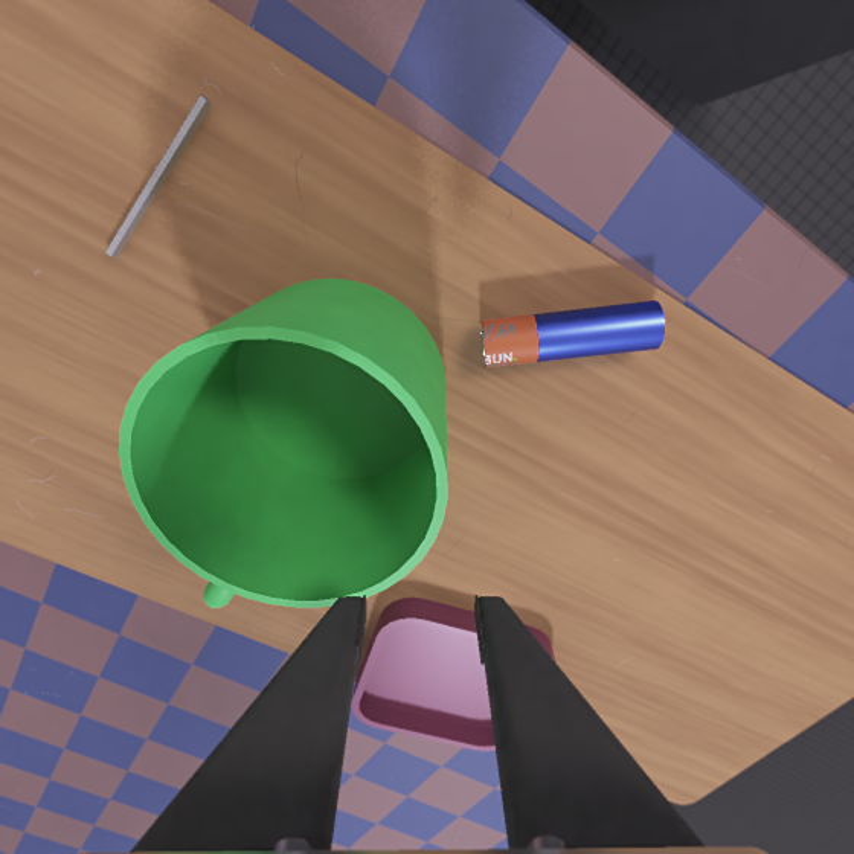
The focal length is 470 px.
> What's the distance to the battery from the camera position in m? Just the number.
0.172
> What left-right and up-down translation of the end effector aligns it with the driver bit, leaving depth alone in m? Just the number. Positive means right and down.
-0.091, -0.112
> Left or right of the gripper: the battery?
right
> how far to strafe and how far to raise or lower to aim at the mug
[m] Just the number. Positive means right and down.
-0.056, -0.004
> Relative to the hand, does pixel [142, 339] fall on the left or right?
left
> Distance of the tray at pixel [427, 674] from the gripper fingertips in m? Just the number.
0.174
> Which is in closer range of the fingertips, pixel [569, 520] or pixel [709, 243]?
pixel [569, 520]
